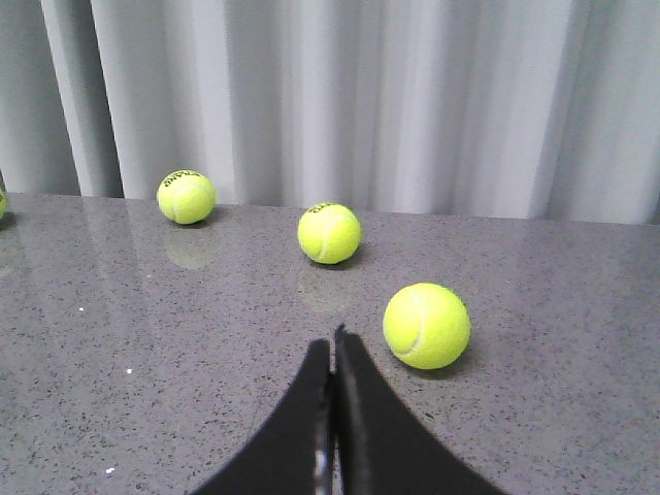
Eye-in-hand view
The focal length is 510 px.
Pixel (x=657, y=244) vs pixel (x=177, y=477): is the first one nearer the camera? no
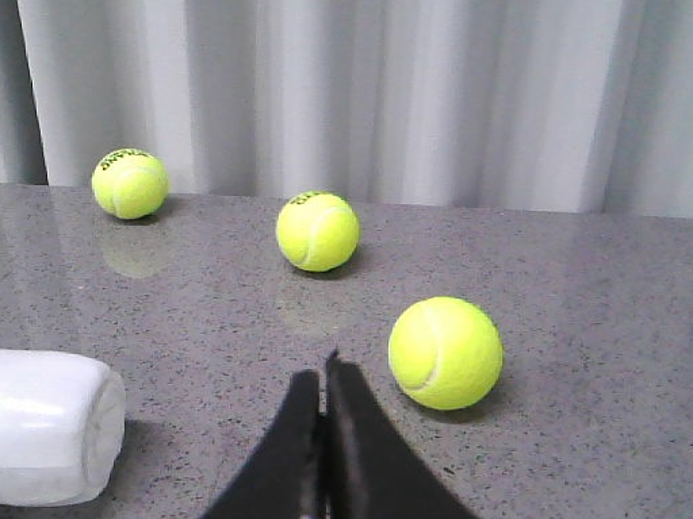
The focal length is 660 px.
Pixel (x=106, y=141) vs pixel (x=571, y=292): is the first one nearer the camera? no
